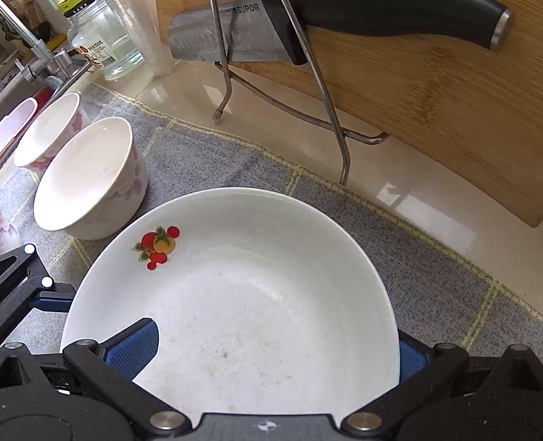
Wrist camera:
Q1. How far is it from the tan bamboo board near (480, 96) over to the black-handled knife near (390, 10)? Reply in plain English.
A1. Straight line: 5.1cm.

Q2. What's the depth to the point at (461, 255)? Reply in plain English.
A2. Approximately 17.3cm.

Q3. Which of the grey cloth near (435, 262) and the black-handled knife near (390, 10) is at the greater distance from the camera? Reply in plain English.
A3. The grey cloth is the farther one.

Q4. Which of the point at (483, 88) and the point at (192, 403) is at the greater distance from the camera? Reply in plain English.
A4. The point at (192, 403) is further away.

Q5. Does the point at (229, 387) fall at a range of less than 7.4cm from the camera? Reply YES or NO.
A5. NO.

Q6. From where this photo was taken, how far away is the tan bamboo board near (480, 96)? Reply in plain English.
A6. Around 11.5cm.

